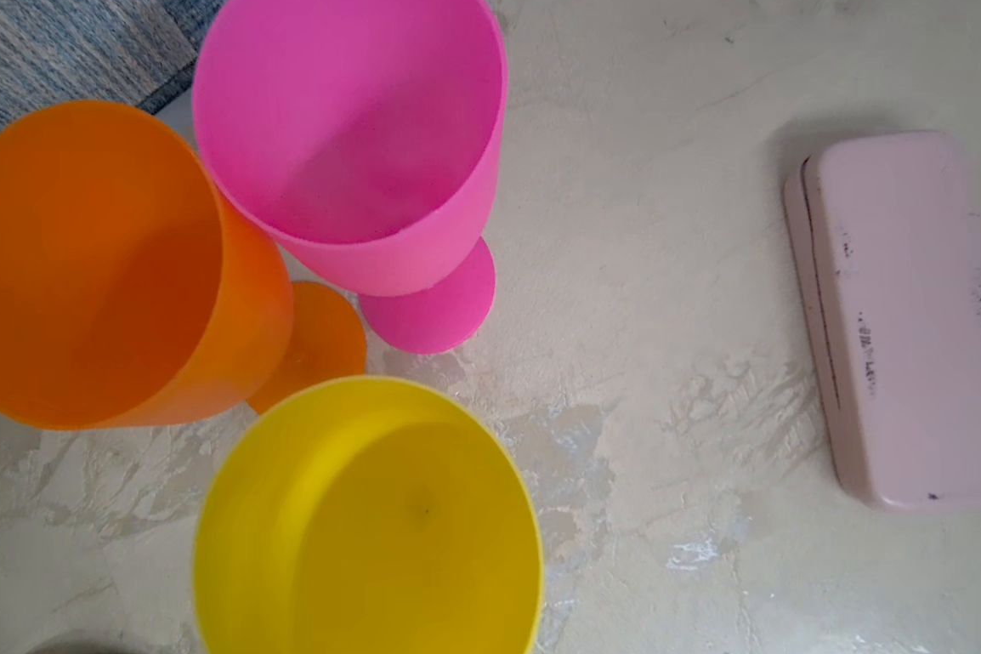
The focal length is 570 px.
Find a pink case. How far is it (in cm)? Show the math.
Pixel: (887, 235)
Edge pixels: (868, 138), (941, 510)
Apparent size = sqrt((941 - 868)^2 + (510 - 138)^2) = 379 px
Real size: about 16.4 cm
Depth = focal length * real size / apparent size = 570 * 16.4 / 379 = 24.7 cm
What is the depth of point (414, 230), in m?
0.141
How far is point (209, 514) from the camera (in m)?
0.140
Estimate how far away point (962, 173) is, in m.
0.269
